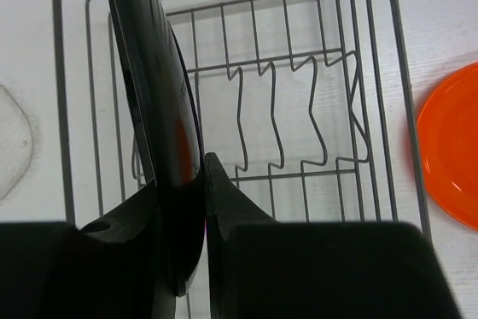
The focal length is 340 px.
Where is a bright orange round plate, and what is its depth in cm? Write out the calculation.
Position in the image: (452, 140)
Edges: (447, 75), (447, 213)
Span in the image = 213 - 75 = 138 px
True span ≈ 11.8 cm
Distance = focal length * true span / span in the image = 340 * 11.8 / 138 = 29.1 cm
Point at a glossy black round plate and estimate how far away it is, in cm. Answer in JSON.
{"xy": [149, 80], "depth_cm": 9.7}
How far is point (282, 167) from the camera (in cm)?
32.9
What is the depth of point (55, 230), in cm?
3.5
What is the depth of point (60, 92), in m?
0.269
